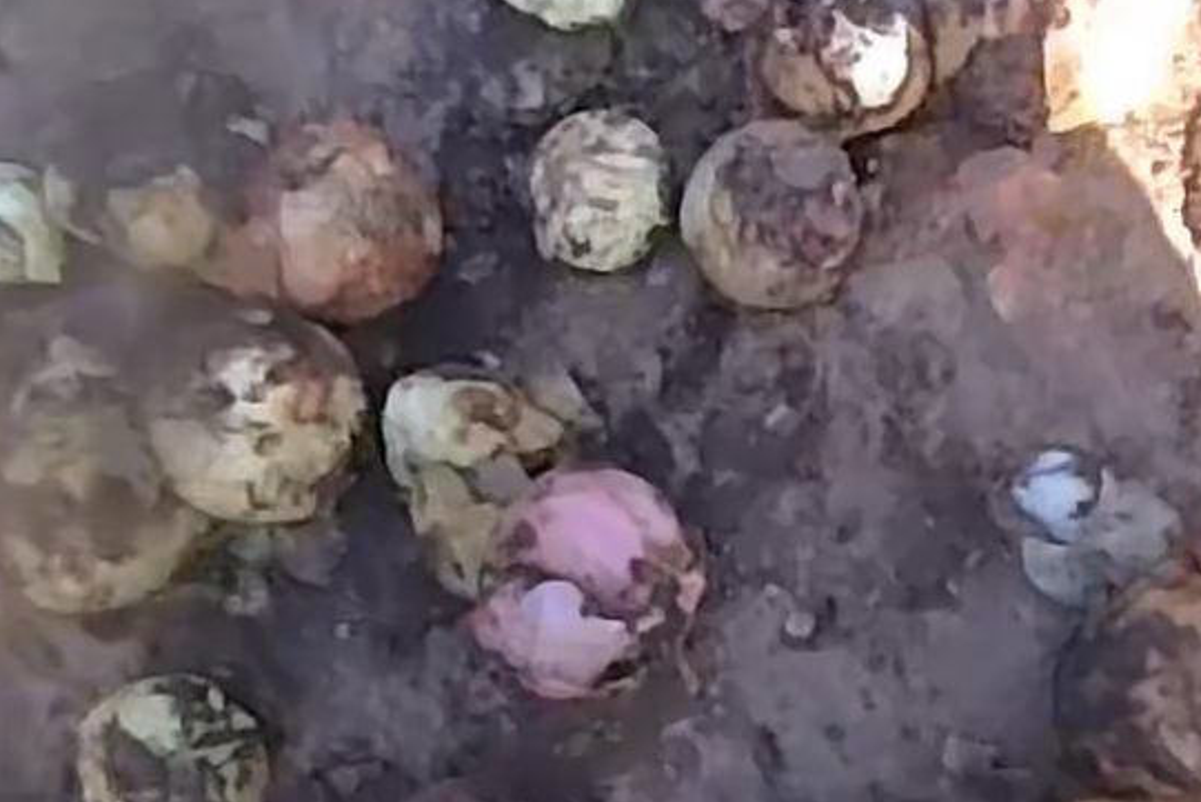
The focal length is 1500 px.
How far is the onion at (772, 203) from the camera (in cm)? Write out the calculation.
Edge pixels: (772, 118), (772, 312)
Actual span ≈ 5.9 cm
Apparent span = 312 - 118 = 194 px
Distance from the camera = focal length * actual span / apparent span = 1500 * 5.9 / 194 = 45.6 cm
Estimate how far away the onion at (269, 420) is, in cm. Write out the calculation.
Edge pixels: (145, 416), (368, 416)
Actual span ≈ 6.7 cm
Apparent span = 368 - 145 = 223 px
Distance from the camera = focal length * actual span / apparent span = 1500 * 6.7 / 223 = 45.1 cm
